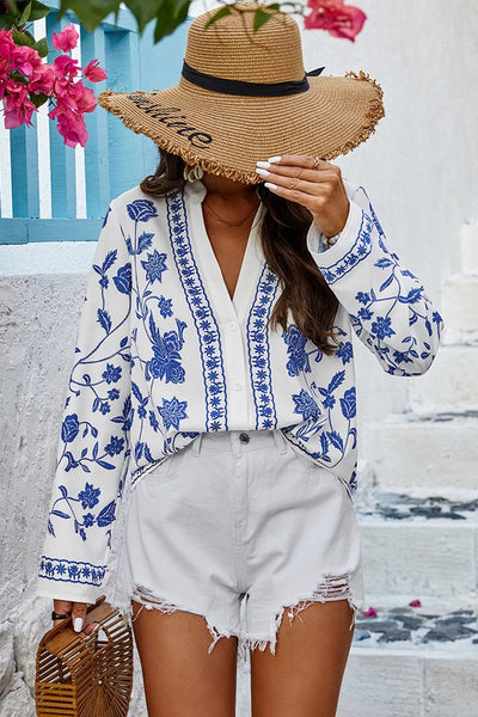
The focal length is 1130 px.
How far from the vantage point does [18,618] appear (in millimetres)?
2766

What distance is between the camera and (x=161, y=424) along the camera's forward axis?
2053 millimetres

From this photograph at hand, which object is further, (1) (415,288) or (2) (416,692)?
(2) (416,692)

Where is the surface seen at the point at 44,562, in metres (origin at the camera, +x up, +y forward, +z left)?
(-0.39, 2.16, 0.37)

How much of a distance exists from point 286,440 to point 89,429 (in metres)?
0.39

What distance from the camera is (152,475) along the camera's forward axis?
2.09 m

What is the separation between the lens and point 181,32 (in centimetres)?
381

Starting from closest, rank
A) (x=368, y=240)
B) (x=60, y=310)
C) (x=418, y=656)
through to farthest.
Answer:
(x=368, y=240) < (x=60, y=310) < (x=418, y=656)

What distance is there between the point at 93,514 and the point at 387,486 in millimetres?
2925

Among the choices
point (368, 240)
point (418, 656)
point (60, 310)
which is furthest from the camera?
point (418, 656)

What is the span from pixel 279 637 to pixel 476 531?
2.29 meters

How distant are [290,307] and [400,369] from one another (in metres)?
0.23

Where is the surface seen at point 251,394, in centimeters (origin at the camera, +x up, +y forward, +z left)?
(-7, 203, -2)

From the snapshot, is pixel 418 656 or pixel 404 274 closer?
pixel 404 274

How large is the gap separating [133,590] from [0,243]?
3.62 feet

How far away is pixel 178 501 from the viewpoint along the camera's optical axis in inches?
80.4

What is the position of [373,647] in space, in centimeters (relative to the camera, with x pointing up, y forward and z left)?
(-94, 369, -44)

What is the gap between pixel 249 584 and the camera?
2.10m

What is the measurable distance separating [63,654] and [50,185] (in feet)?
5.41

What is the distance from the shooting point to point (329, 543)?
208 cm

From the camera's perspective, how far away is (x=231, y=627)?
2064 mm

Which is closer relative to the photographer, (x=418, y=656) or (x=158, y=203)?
(x=158, y=203)

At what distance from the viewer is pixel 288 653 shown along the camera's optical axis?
204 cm
